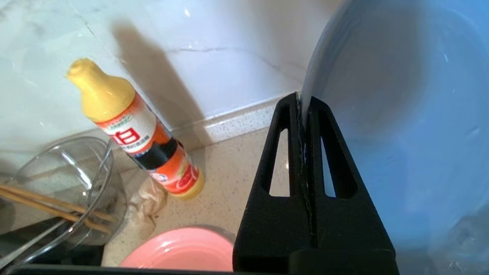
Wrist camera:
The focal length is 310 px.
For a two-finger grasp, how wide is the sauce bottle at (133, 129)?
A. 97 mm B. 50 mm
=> B. 50 mm
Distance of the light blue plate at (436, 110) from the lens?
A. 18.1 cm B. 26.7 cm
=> A. 18.1 cm
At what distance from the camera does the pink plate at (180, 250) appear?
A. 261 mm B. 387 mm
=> B. 387 mm
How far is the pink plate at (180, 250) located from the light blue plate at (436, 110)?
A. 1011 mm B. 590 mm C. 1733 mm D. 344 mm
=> D. 344 mm
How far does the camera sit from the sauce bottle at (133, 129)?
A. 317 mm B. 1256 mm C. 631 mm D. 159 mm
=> A. 317 mm
